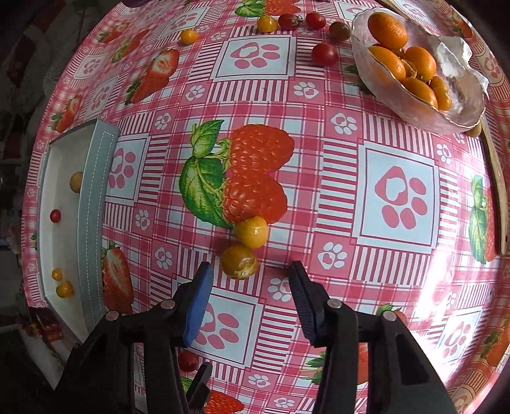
Is the small brownish-orange round tomato @ (239, 263) more than 0.055 m wide, edge to edge? no
Estimate the true distance between the small brownish-orange round tomato @ (239, 263) and the red tomato @ (324, 56). Looks like 0.170 m.
What's the camera's distance to the red tomato @ (324, 56)? Maybe 0.109 m.
